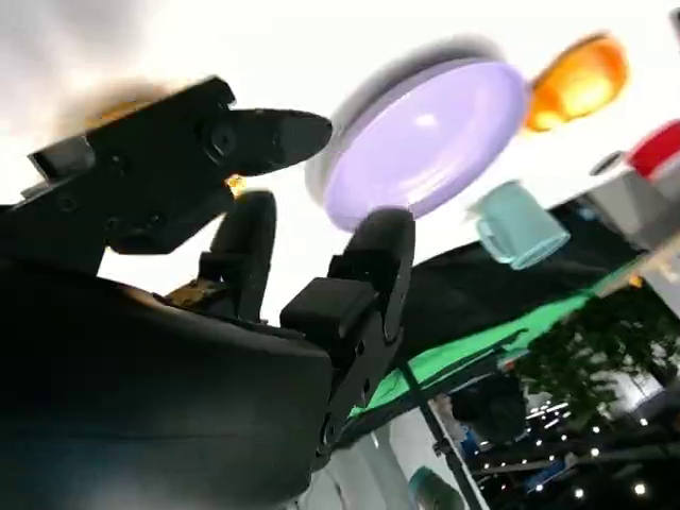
Input: Give me the direct distance from the teal mug at (514,223) to the plate at (426,137). (Unit: cm) Return JSON.
Output: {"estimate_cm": 22.7}
Input: Is the plate at (426,137) nearer the camera than the teal mug at (514,223), or is it the reverse? Return JSON.
Output: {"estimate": "plate"}
Input: Which is more close to camera, the spot at pixel (545,278) or the spot at pixel (568,17)? Return JSON.
Output: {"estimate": "spot at pixel (568,17)"}
Input: How far are the spot at pixel (644,338) and the spot at pixel (545,278) from each other (cm)? Return JSON.
Output: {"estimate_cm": 337.8}
Input: camera to the spot at pixel (542,287) distance pls
(Unit: cm) Return JSON.
Output: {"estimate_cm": 101.7}
Input: How far is the spot at pixel (635,423) from where the picture was taken (cm)? Return JSON.
Output: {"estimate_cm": 384.2}
